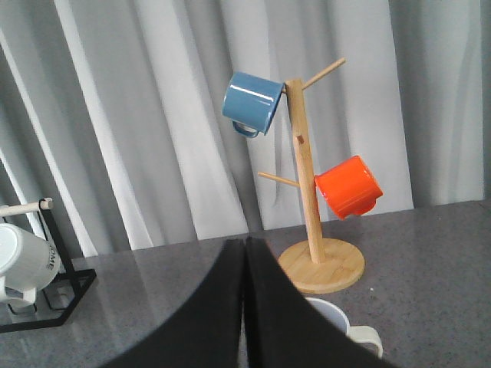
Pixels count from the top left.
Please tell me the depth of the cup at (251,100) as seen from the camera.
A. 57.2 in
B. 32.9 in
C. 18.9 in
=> C
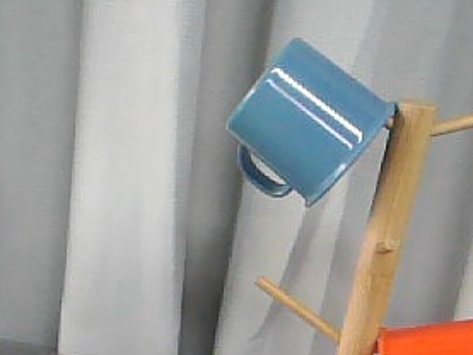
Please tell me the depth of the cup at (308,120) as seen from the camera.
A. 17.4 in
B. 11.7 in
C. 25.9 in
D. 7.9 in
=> A
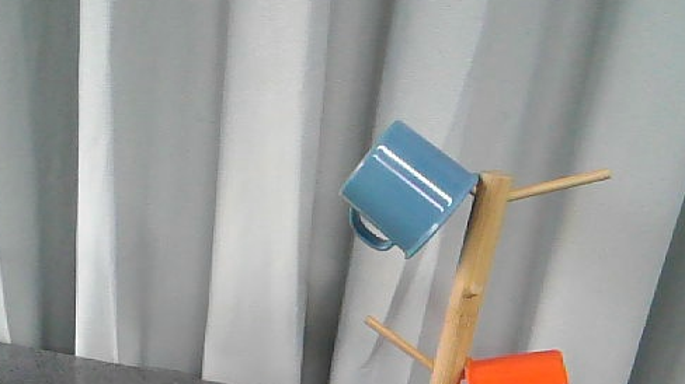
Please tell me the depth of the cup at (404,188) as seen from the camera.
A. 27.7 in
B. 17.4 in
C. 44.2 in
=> B
